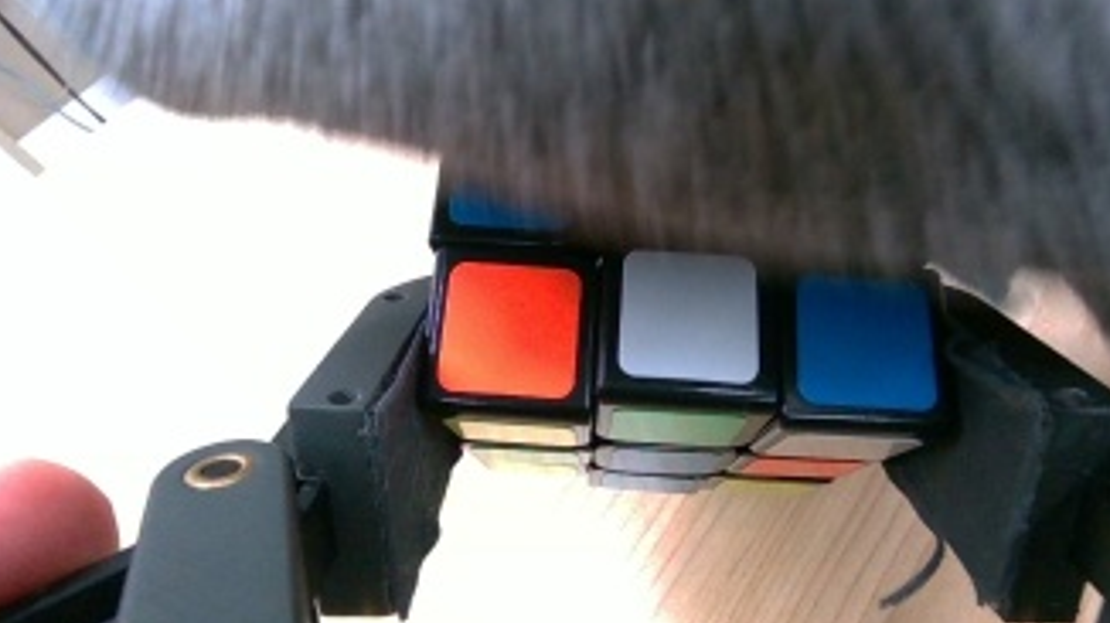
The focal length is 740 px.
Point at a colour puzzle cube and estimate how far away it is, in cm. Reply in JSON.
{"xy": [689, 355], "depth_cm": 8.2}
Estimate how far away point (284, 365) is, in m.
0.248
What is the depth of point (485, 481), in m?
0.196
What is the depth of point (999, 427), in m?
0.077
